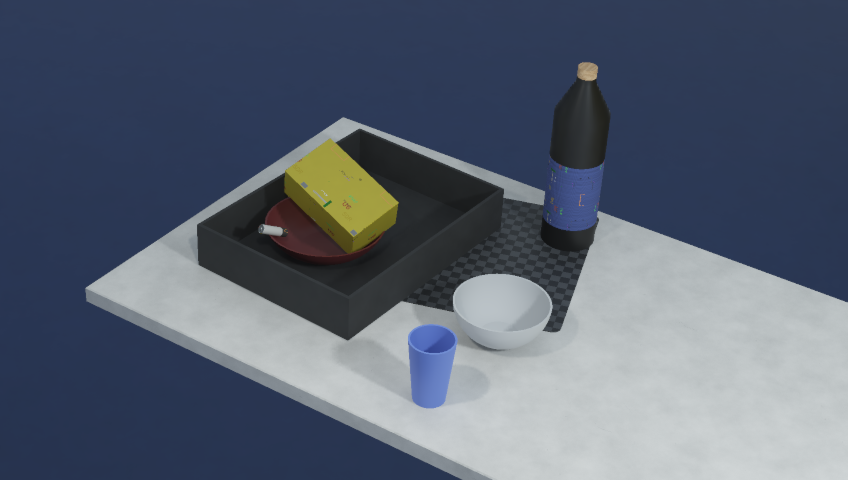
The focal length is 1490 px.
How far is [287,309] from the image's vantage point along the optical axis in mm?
2245

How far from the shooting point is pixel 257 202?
2.390 m

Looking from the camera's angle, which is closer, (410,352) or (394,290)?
(410,352)

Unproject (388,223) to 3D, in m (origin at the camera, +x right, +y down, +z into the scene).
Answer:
(-0.056, -0.026, 2.338)

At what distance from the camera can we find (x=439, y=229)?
8.021 ft

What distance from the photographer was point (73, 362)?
3594 mm

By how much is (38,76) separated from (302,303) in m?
2.848

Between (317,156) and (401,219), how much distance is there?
205 millimetres

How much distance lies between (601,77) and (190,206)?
154.0 centimetres

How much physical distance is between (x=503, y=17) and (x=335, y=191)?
3.136 m

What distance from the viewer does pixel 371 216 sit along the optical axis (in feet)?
7.516

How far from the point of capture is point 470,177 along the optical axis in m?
2.449

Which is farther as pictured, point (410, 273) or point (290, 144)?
point (290, 144)

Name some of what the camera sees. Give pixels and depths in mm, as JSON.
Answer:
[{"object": "battery", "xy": [273, 230], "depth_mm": 2317}, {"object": "cup", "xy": [431, 363], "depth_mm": 2019}]

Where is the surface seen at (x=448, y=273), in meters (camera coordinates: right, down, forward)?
(0.038, 0.053, 2.346)

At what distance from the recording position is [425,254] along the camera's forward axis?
2.287 meters

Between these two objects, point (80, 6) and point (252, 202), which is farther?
point (80, 6)

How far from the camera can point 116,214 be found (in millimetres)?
4142
